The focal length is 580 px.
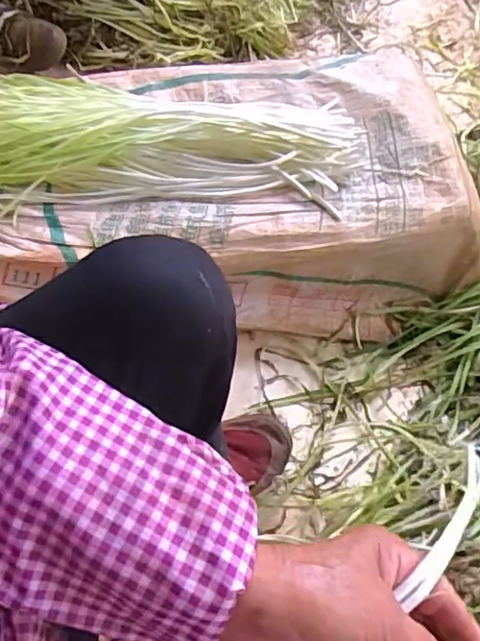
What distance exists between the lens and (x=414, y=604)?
0.306 m

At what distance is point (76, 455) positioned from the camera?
277mm

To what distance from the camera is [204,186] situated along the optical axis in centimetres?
73.7

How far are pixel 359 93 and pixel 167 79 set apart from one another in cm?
28.2

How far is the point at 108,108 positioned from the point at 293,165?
0.252 metres

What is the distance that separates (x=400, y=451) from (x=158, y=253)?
48.5 cm

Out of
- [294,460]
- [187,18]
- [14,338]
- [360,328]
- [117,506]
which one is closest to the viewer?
[117,506]

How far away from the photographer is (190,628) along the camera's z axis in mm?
276

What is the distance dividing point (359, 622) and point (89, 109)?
2.176ft

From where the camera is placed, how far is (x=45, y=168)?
0.710m

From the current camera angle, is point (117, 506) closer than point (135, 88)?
Yes

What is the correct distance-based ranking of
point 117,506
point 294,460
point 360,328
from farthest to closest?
point 360,328, point 294,460, point 117,506

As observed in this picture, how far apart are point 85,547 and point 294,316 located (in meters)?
0.547

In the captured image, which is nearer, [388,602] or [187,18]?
[388,602]

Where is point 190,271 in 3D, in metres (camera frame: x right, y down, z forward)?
(-0.029, -0.029, 0.339)

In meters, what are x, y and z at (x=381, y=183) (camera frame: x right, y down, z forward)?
(0.181, -0.178, 0.750)

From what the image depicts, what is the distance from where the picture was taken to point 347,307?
0.796 meters

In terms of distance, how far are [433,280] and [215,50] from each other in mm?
589

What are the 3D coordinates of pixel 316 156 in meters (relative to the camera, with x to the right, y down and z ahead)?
(0.096, -0.209, 0.731)

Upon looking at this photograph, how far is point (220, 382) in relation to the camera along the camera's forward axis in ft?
1.171

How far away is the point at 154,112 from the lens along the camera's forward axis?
2.385 ft

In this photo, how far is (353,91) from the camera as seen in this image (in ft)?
2.684

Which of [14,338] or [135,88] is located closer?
[14,338]
